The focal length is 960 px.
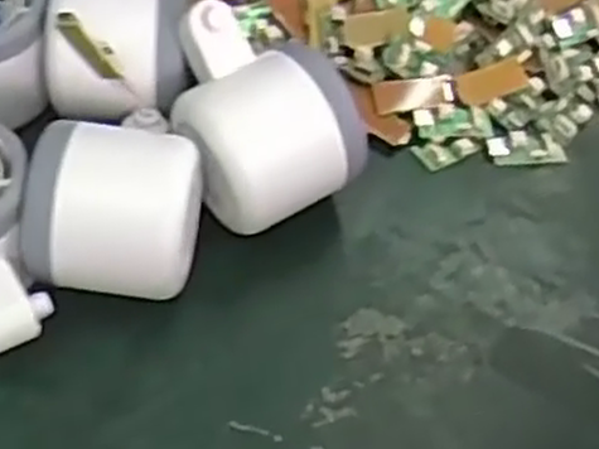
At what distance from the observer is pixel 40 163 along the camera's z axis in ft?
1.034

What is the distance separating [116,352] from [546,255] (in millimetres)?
168

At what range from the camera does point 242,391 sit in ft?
1.098

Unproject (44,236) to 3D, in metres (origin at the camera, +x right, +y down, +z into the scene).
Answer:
(-0.085, 0.004, 0.315)

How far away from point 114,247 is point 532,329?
152 mm

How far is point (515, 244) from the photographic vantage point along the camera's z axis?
0.383 meters

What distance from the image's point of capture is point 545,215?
39.3 centimetres

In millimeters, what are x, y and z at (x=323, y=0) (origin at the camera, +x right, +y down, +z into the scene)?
(11, -100, 433)

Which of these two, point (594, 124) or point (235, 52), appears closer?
point (235, 52)

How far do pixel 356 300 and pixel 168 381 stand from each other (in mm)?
77

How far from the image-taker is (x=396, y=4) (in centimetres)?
43.7

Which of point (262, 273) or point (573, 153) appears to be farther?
point (573, 153)

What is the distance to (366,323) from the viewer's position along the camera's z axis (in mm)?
357

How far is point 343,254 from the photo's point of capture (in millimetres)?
375

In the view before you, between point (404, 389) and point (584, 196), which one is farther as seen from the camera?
point (584, 196)

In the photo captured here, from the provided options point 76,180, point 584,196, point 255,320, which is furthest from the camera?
point 584,196

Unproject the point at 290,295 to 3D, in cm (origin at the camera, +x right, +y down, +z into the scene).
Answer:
(-0.3, 2.7, 36.0)

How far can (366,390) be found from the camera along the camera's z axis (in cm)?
34.0

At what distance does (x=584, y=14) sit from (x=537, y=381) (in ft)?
0.612

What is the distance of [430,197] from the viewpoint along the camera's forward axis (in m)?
0.398

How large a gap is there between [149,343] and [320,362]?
61 millimetres

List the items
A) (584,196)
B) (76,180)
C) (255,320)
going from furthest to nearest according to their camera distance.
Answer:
(584,196) → (255,320) → (76,180)
